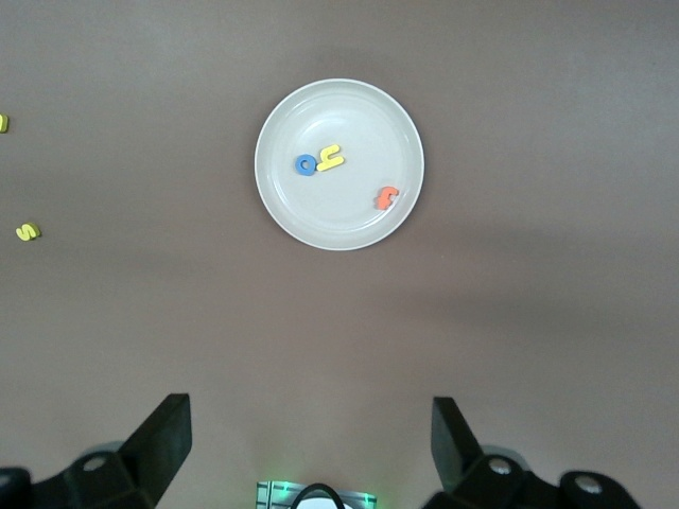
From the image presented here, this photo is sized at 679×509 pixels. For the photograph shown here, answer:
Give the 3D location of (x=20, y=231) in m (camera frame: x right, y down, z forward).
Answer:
(-0.424, -0.032, 0.537)

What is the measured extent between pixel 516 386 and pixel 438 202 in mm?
292

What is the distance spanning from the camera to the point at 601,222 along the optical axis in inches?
20.00

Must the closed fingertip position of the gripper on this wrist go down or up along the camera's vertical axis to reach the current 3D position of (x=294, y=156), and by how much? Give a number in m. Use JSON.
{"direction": "up", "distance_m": 0.180}

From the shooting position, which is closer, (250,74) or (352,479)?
(250,74)

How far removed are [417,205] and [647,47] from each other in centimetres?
30.1

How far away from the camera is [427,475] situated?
63.6cm

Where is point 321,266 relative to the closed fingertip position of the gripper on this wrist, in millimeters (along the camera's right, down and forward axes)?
(-16, -46, 379)

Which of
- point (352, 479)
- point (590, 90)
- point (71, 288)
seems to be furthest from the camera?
point (352, 479)

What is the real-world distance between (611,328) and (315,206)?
42.9 centimetres

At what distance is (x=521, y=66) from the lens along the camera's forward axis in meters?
0.46

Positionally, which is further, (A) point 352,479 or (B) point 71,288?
(A) point 352,479

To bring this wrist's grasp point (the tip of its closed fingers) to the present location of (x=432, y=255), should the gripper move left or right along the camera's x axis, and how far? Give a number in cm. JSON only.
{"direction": "right", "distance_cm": 12.7}

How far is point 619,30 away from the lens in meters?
0.44

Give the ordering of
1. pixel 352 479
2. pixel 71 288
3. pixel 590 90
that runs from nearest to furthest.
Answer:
pixel 590 90
pixel 71 288
pixel 352 479

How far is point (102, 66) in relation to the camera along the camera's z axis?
47.8 cm

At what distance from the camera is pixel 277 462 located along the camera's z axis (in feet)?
2.11

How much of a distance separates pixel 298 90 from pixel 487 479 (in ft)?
1.43

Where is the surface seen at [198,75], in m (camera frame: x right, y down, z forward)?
(-0.168, -0.211, 0.477)

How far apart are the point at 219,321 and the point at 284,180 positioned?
8.75 inches

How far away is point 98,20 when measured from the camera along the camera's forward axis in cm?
46.3

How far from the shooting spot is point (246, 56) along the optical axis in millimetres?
469

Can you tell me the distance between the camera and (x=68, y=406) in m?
0.63

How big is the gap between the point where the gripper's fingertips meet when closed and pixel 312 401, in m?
0.47

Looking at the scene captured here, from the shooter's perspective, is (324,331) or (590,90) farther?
(324,331)

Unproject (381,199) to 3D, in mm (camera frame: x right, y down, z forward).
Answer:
(48, -69, 504)

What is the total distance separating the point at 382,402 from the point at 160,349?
33.1 cm
